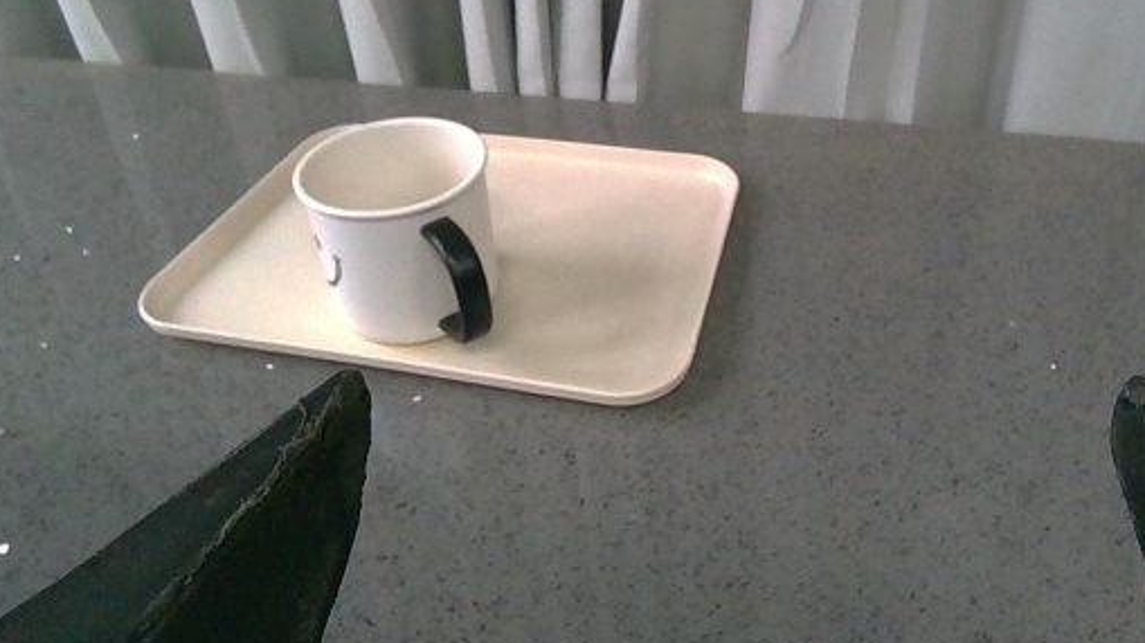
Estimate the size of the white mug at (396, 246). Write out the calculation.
Physical size ≈ 12.0 cm
Endpoints: (386, 121), (405, 343)
Size in the image = √((405 − 386)² + (343 − 121)²) = 223 px
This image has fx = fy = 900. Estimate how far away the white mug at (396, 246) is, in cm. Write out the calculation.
Distance = focal length × physical size / size in the image = 900 × 12.0 / 223 = 48.4 cm
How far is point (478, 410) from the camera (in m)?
0.427
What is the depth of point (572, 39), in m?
0.679
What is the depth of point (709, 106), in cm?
70.3
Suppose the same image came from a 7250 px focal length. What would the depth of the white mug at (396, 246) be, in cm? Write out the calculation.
Distance = focal length × physical size / size in the image = 7250 × 12.0 / 223 = 390.1 cm
